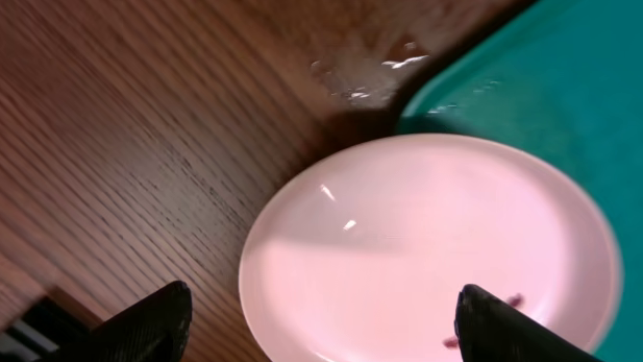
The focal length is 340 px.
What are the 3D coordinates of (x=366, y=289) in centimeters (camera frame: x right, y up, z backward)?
(2.7, -6.5, -20.4)

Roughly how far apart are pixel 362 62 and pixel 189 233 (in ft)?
0.437

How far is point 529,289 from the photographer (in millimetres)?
205

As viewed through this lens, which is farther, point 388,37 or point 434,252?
point 434,252

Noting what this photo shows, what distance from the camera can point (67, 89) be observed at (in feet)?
0.549

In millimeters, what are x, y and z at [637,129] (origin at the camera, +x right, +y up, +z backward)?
(177, 29, -186)

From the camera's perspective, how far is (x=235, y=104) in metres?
0.173

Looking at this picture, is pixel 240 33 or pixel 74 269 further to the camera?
pixel 74 269

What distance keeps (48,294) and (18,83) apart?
0.398 ft

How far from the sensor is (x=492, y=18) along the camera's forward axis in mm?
166

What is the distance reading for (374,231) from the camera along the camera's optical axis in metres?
0.190

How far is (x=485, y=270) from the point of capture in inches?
7.88

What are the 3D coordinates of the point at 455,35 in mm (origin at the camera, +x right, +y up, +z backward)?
(67, 72, -167)

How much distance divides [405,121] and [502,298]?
12.7 cm

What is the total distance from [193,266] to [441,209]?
5.76 inches

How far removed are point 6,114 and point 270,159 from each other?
0.436 feet

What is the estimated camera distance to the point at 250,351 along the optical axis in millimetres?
220

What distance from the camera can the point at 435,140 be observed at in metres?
0.163

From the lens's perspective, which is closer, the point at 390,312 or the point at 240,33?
the point at 240,33

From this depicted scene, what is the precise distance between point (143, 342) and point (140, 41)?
0.145 meters

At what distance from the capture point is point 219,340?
0.217m
